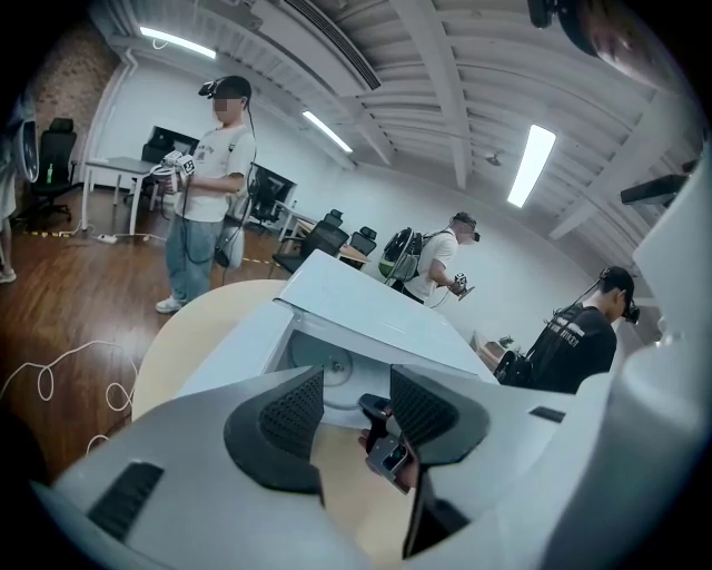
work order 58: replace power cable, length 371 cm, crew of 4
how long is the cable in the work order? the cable is 371 cm long.
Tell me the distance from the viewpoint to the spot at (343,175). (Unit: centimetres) Approx. 390 centimeters
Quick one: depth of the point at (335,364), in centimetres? Approx. 41 centimeters
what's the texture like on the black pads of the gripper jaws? a grid of small bumps or dimples
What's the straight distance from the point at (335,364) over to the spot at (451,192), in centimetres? Approx. 339 centimeters
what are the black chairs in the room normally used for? sitting on
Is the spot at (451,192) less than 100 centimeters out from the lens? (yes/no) No
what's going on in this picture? a gripper's view of a white boxy appliance on a round table, with people wearing head-mounted gear around a room with a wood floor.
